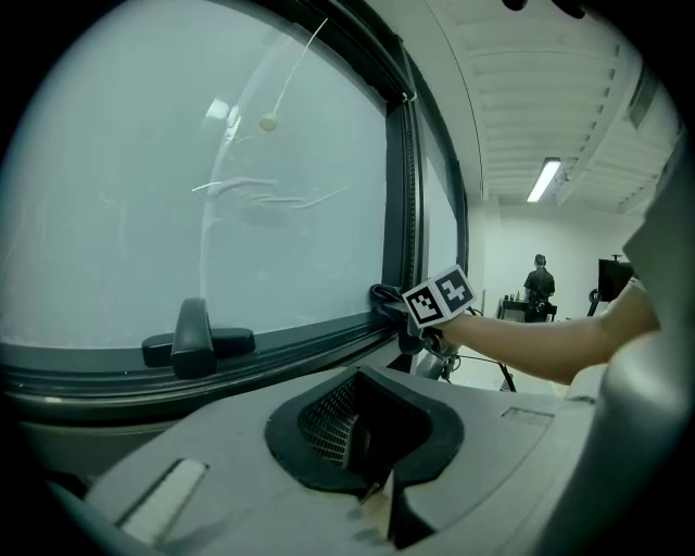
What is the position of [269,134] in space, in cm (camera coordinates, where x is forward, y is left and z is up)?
(18.6, 12.0, 21.9)

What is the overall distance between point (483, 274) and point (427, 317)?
2591 mm

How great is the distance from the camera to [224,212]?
164mm

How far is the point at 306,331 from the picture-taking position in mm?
238

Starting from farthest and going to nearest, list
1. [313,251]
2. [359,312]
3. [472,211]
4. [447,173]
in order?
[472,211] → [447,173] → [359,312] → [313,251]

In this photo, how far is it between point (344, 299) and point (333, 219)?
159 mm

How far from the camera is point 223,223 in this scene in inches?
6.49

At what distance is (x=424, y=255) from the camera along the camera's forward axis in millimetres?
420

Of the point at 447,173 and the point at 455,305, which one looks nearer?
the point at 455,305

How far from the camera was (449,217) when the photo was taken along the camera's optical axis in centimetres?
123.6

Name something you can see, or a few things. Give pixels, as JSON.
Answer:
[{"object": "person", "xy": [540, 285]}]

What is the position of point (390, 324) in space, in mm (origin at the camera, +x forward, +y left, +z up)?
(336, -88, -97)

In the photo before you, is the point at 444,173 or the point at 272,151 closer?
the point at 272,151

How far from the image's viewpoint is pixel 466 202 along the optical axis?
6.653 ft

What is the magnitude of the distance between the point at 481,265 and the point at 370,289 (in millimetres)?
2527

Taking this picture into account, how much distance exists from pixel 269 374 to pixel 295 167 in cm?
29.0

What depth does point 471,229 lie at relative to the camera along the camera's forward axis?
2.079 meters

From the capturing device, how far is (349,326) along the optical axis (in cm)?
27.9
